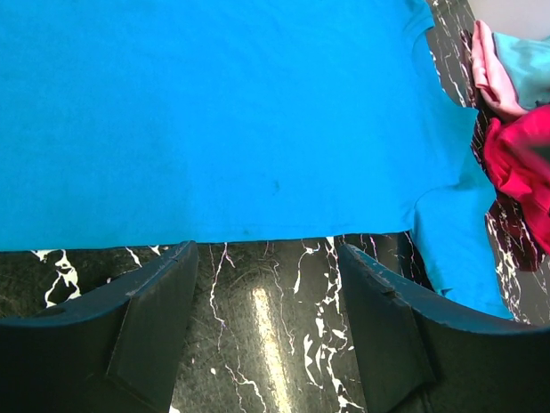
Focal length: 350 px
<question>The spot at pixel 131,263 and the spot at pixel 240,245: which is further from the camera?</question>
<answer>The spot at pixel 240,245.</answer>
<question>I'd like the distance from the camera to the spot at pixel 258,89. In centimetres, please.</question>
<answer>30.9 cm.</answer>
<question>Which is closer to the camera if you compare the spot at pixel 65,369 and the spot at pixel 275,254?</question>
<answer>The spot at pixel 65,369.</answer>
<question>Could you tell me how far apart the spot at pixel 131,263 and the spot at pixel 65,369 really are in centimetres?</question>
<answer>16.3 cm.</answer>
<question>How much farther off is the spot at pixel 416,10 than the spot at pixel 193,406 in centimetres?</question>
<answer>31.9 cm.</answer>
